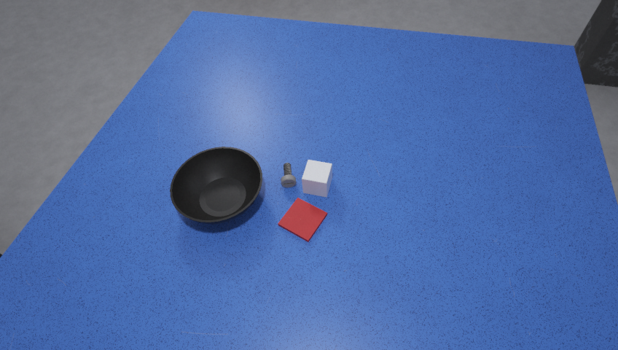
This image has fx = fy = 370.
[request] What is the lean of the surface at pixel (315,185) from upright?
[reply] 1 deg
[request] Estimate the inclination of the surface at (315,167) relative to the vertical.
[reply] 90 deg
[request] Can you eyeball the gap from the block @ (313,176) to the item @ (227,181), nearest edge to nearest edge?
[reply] 6cm
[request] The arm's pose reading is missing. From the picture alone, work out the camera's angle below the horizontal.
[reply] 53 deg
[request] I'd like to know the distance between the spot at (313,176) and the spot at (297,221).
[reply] 7cm
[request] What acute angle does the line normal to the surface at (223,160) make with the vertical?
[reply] 57 deg
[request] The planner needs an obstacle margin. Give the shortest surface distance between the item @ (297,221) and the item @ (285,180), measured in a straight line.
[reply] 2cm
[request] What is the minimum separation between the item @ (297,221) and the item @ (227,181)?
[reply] 4cm
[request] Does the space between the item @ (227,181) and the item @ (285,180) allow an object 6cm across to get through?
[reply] no
